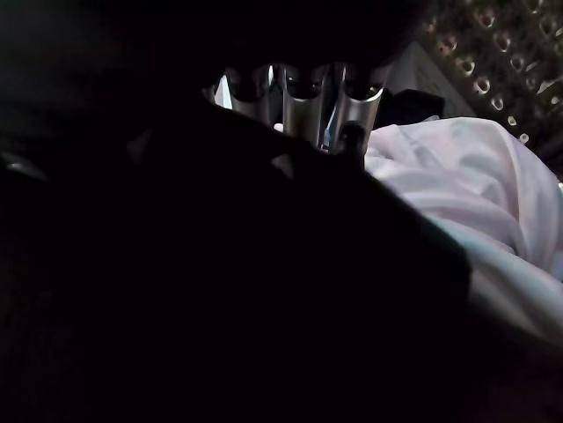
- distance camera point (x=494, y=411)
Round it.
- 3 in or so.
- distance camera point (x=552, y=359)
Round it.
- 3 in or so.
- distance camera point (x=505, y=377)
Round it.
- 3 in or so.
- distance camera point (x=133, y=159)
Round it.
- 3 in or so.
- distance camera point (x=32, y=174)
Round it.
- 3 in or so.
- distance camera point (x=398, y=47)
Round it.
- 3 in or so.
